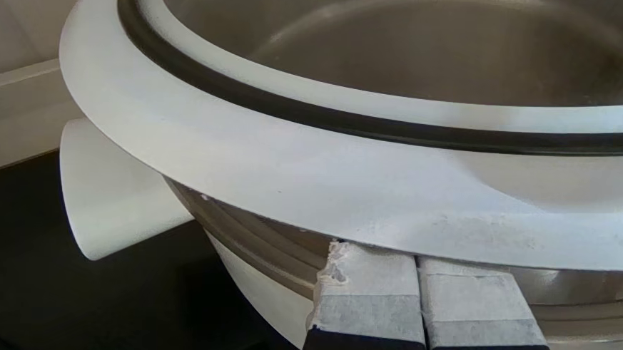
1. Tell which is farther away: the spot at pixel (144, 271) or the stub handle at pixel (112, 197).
spot at pixel (144, 271)
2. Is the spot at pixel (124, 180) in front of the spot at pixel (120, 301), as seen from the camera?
Yes.
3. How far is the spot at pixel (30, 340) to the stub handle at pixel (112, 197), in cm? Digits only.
12.0
